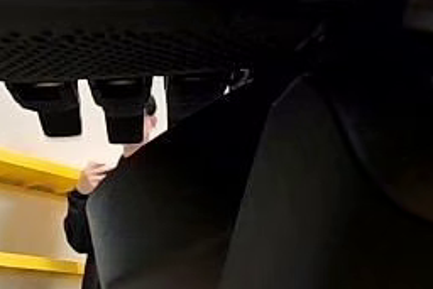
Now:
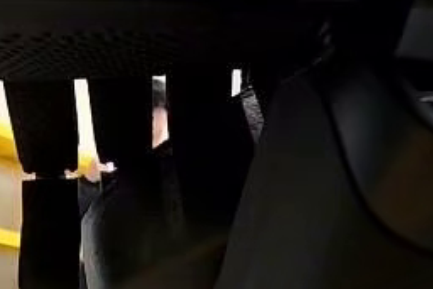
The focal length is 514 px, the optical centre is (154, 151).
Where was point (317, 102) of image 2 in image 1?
on the gripper
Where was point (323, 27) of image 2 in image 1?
on the gripper
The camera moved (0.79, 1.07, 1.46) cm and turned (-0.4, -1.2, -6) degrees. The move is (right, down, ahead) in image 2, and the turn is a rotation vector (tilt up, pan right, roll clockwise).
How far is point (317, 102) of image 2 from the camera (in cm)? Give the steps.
In image 1: it moves with the camera, so can't triangulate
Estimated depth ≈ 6.8 cm
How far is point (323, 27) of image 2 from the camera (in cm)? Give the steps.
In image 1: it moves with the camera, so can't triangulate
Estimated depth ≈ 6.8 cm
